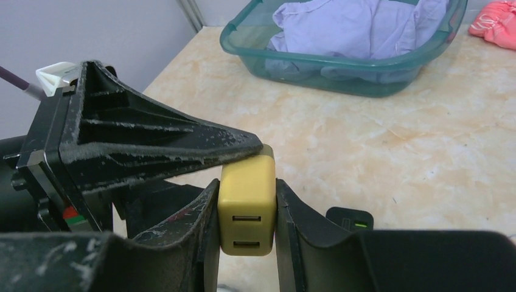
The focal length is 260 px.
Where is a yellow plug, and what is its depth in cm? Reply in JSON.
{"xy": [246, 206], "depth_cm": 10.9}
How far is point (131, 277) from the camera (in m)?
0.04
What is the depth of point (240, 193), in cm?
11.1
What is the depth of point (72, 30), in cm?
53.0
